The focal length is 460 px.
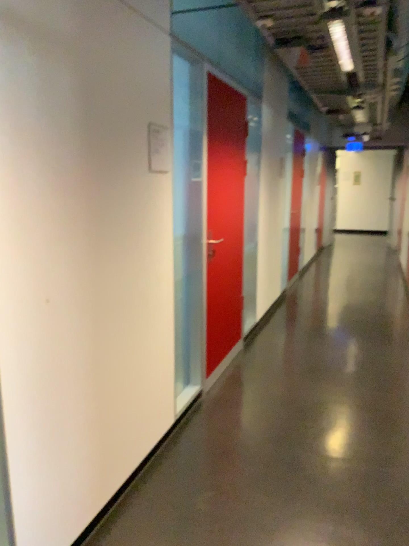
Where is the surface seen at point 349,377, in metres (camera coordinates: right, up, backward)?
(1.09, -0.83, -3.44)

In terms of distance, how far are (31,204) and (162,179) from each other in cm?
93

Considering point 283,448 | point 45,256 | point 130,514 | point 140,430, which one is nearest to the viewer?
point 45,256

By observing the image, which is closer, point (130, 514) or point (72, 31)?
point (72, 31)

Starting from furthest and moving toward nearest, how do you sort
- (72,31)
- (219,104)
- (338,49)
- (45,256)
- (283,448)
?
(219,104)
(338,49)
(283,448)
(72,31)
(45,256)

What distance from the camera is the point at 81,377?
5.81 ft

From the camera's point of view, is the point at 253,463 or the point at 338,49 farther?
the point at 338,49

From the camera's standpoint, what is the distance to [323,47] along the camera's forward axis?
2.92 meters

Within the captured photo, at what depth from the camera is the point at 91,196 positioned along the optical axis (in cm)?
173

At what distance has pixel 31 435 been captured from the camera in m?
1.50

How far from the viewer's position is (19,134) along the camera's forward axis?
4.42ft

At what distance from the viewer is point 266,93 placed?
373 cm

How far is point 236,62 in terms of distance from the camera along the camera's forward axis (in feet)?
13.4

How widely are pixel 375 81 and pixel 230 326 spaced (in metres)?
2.69

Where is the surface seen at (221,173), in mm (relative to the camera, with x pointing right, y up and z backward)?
(121, 635, -3096)

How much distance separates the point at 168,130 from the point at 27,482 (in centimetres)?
167

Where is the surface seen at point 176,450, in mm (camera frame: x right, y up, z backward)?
(-146, -994, -2496)

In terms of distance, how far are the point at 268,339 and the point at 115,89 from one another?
10.1 ft

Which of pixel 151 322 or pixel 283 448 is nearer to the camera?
pixel 151 322

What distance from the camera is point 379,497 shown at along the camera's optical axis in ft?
7.03

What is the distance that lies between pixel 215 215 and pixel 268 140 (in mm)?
1114

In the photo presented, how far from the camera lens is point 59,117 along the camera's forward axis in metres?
1.53

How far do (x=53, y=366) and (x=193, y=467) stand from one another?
3.67ft
